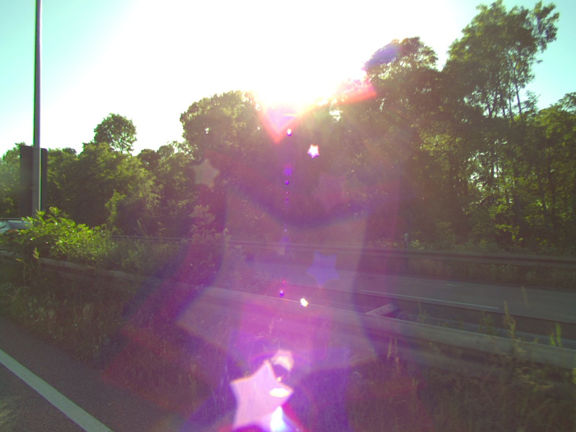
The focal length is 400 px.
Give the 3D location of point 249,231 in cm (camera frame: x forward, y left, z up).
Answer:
(2448, 234, -91)

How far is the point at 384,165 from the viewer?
29.0 metres

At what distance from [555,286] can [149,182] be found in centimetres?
5258

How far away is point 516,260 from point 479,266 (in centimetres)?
107

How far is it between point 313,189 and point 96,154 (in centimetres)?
2937

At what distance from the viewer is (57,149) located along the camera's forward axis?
55.2 meters

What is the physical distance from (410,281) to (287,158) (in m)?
9.18

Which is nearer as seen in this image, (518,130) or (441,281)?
(441,281)

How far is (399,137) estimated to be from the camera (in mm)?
30832

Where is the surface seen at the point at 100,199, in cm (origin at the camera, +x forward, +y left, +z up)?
(3695, 1722, 143)

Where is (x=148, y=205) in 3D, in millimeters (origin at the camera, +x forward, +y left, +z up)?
(34872, 12094, 916)

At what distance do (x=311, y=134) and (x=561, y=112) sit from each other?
3376cm

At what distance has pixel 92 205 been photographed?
3935 centimetres

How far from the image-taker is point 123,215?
33.1 m

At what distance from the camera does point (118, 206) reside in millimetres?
33201

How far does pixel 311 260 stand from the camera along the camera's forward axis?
16.0 meters

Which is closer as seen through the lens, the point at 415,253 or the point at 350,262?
the point at 415,253

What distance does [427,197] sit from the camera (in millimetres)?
30054

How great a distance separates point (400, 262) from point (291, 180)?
7744mm

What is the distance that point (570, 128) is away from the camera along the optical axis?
1688 inches

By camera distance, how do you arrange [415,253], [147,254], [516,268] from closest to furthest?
[147,254], [516,268], [415,253]

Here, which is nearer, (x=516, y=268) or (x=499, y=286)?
(x=499, y=286)

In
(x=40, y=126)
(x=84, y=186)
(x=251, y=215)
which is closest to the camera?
(x=40, y=126)
